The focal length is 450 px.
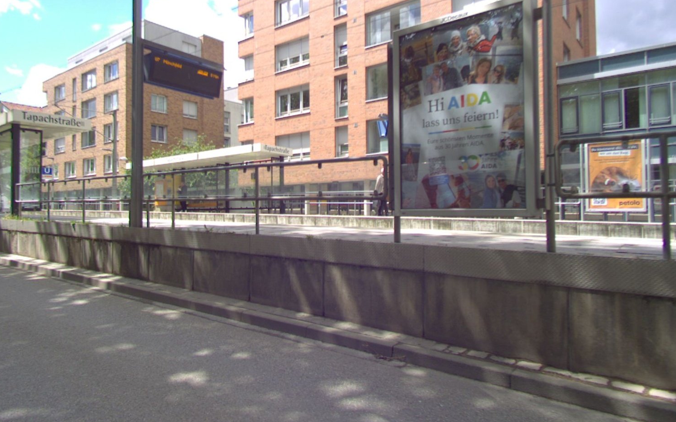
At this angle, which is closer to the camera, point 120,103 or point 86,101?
point 120,103

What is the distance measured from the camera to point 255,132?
1121 inches

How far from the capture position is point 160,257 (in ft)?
22.6

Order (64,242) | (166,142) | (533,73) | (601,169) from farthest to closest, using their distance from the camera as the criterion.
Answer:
(166,142) > (64,242) > (533,73) > (601,169)

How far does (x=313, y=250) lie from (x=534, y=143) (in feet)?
8.08

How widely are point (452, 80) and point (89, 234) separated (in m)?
7.27

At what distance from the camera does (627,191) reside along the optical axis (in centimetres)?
359

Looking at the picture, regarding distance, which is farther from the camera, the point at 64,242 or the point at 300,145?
the point at 300,145

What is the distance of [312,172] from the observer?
84.7ft

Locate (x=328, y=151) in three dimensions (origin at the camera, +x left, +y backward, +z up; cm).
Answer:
(58, -2517, 324)

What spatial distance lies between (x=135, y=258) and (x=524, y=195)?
6.10 metres

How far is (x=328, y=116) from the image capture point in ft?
82.4

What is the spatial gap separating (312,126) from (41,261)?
58.7ft

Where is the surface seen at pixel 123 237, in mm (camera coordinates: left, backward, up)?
(3730, -7582, -456)

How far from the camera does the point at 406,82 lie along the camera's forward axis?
4.62 meters

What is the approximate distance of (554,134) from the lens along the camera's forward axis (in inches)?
152

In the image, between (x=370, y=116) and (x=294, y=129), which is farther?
(x=294, y=129)

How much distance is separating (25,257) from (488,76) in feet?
36.2

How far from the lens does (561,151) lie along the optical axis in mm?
3829

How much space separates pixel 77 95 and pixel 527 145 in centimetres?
5037

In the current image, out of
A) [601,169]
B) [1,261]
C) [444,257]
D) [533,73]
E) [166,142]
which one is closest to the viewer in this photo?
[601,169]

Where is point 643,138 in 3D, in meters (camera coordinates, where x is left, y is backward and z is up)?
(-2.22, -3.54, 0.53)

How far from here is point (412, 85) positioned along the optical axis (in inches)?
180
